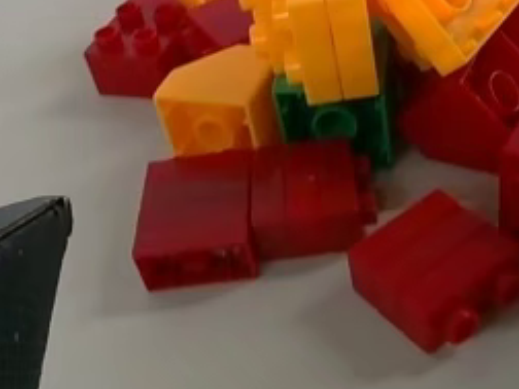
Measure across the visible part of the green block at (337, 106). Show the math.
Actual span ~ 3.2 cm
Edge pixels: (279, 117), (396, 95)
Span in pixels = sqrt((396 - 279)**2 + (117 - 95)**2) = 119 px
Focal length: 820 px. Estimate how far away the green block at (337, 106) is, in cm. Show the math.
Depth = focal length * actual span / span in pixels = 820 * 3.2 / 119 = 22.1 cm
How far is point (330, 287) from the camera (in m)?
0.201
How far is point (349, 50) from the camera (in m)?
0.196
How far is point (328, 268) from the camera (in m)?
0.205
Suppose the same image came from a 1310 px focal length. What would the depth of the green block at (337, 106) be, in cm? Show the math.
Depth = focal length * actual span / span in pixels = 1310 * 3.2 / 119 = 35.2 cm
